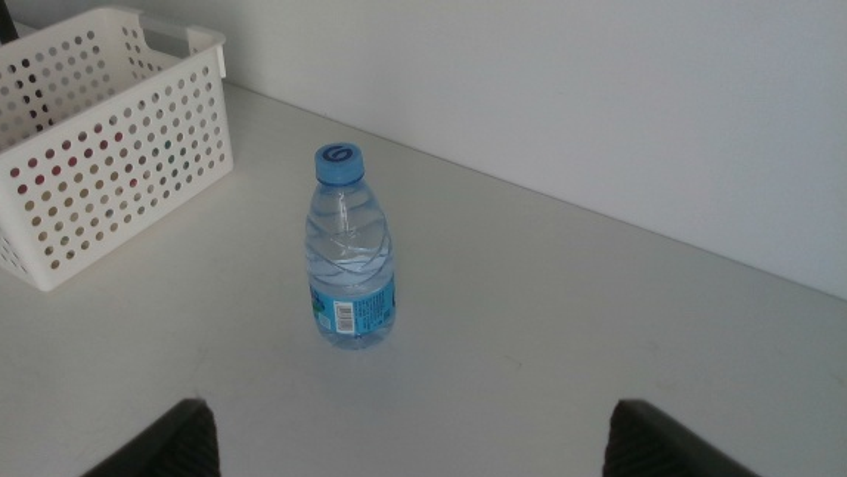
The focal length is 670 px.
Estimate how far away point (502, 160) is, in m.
0.679
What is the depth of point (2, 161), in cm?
49.3
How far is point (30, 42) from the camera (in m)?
0.662
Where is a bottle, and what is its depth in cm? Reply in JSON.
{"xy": [350, 256], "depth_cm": 46.0}
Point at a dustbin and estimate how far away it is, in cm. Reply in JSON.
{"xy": [70, 148], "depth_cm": 53.9}
